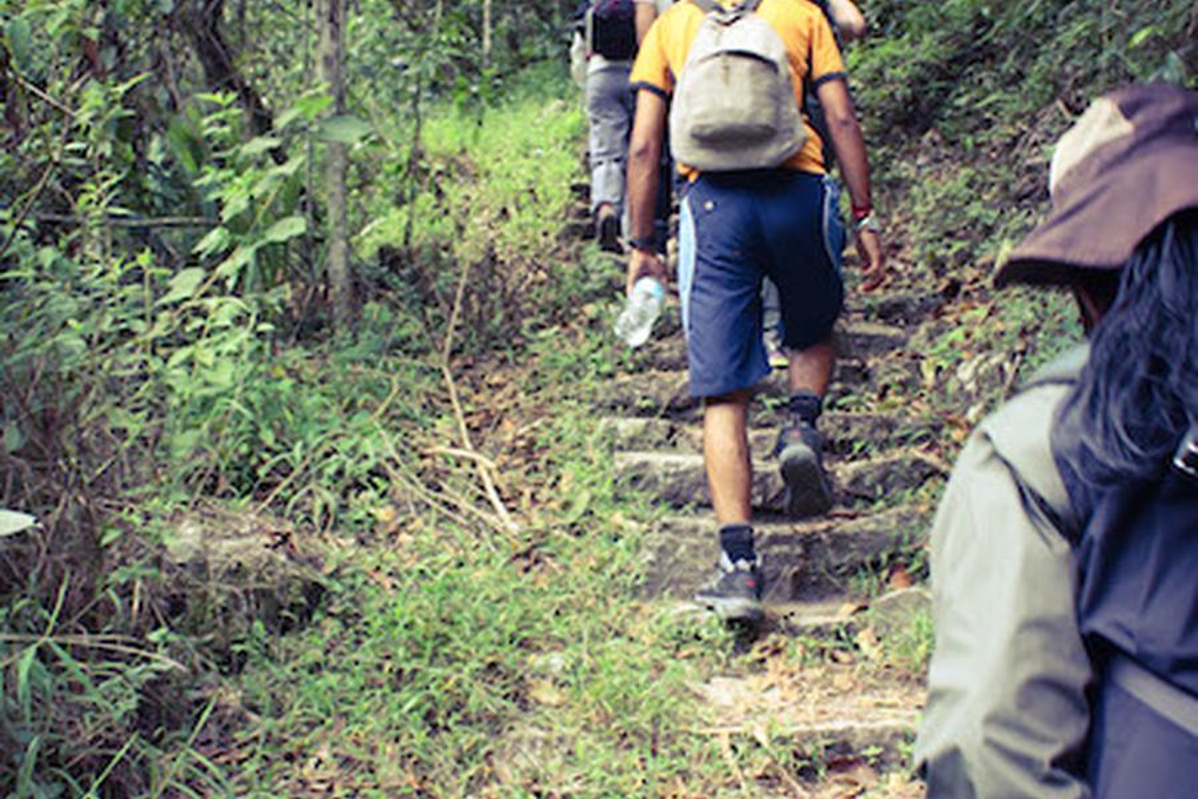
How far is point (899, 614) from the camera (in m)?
4.65
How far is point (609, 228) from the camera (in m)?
7.87
